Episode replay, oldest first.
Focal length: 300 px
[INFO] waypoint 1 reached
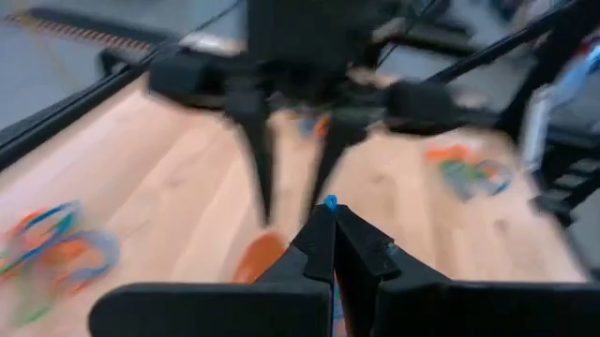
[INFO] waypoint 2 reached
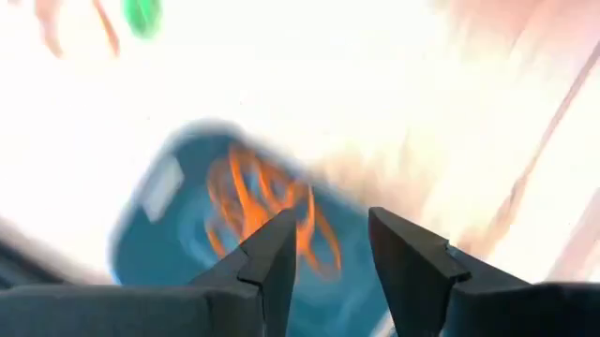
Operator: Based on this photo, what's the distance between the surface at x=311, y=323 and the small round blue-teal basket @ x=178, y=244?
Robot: roughly 107 mm
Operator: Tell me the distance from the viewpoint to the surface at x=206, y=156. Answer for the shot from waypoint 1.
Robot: roughly 435 mm
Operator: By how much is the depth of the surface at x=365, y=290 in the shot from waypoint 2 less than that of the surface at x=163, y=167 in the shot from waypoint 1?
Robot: 202 mm
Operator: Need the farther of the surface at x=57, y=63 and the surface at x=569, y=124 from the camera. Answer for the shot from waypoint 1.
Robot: the surface at x=57, y=63
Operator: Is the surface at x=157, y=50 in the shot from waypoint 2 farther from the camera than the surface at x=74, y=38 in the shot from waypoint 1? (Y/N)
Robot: N
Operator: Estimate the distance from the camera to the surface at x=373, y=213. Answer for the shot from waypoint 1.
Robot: roughly 399 mm
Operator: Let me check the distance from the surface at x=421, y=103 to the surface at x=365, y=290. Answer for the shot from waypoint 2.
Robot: roughly 133 mm
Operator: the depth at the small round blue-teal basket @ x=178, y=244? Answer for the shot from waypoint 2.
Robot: roughly 212 mm
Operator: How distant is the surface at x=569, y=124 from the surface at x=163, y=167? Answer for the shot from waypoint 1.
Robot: roughly 794 mm
